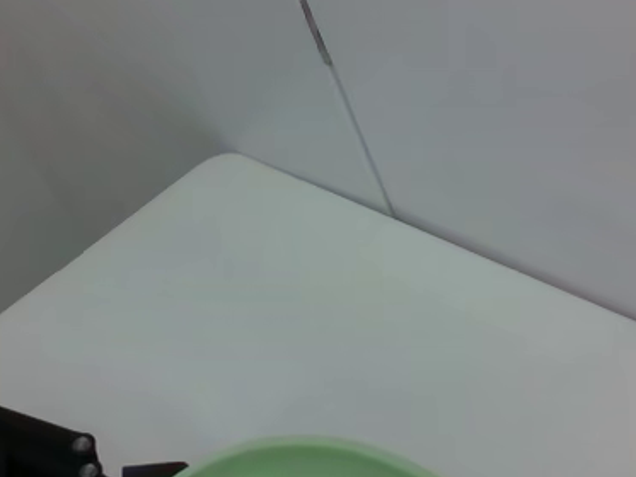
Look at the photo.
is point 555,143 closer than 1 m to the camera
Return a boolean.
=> True
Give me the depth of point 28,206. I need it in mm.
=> 1514 mm
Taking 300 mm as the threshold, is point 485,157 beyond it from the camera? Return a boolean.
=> True
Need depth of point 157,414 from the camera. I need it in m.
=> 0.617 m
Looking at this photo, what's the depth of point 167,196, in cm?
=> 81.7 cm
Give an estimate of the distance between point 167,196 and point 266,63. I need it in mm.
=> 182 mm
